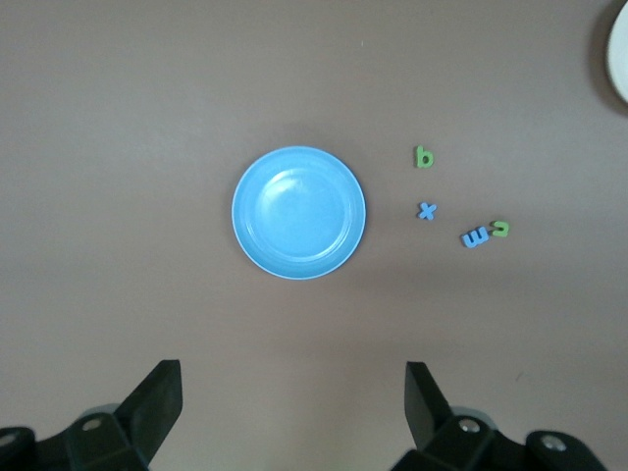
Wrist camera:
Ignore everything else; how wide is the blue plate seen at <299, 208>? Report lengths in metres. Answer in JSON.

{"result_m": 0.199}

What depth would a depth sensor at the camera report for the blue plate seen at <299, 208>? Report lengths in metres. Answer in JSON.

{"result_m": 0.587}

